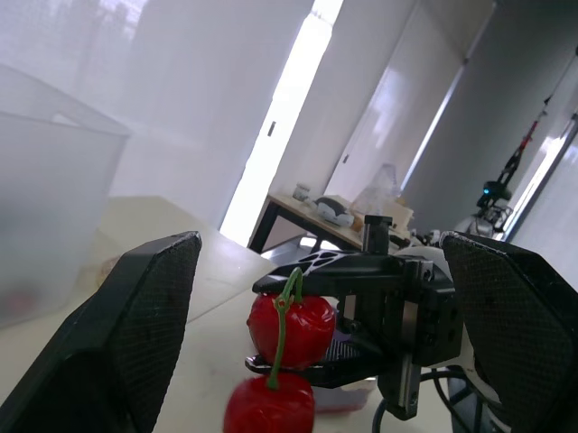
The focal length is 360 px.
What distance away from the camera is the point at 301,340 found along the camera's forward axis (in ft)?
0.384

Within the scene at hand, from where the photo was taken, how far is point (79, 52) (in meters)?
0.700

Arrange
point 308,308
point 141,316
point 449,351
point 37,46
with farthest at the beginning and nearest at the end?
point 37,46
point 449,351
point 308,308
point 141,316

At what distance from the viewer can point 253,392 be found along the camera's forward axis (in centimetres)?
10.5

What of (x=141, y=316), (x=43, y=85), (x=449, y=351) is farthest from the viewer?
(x=43, y=85)

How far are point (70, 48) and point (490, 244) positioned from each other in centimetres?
83.6

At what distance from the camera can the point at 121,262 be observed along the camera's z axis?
7.2cm

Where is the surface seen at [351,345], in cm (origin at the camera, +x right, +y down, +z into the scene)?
(3.0, 6.3, 17.3)

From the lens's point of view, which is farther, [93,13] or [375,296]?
[93,13]

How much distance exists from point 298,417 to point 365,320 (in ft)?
0.298

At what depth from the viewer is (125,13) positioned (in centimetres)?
74.7

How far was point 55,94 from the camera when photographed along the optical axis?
1.454 feet

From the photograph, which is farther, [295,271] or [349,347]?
[349,347]

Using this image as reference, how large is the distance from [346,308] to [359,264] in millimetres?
52

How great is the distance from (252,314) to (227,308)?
45.4cm

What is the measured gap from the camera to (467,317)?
87 millimetres

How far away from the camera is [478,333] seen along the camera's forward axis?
0.270 ft

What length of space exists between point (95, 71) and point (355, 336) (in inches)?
31.73

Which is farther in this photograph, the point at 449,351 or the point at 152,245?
the point at 449,351

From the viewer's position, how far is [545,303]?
0.203 ft

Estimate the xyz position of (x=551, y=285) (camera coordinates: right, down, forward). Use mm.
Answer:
(49, 13, 66)

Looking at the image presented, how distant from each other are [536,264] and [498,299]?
0.034 ft

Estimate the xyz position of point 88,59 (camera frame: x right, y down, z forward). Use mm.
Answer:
(-414, -323, 720)
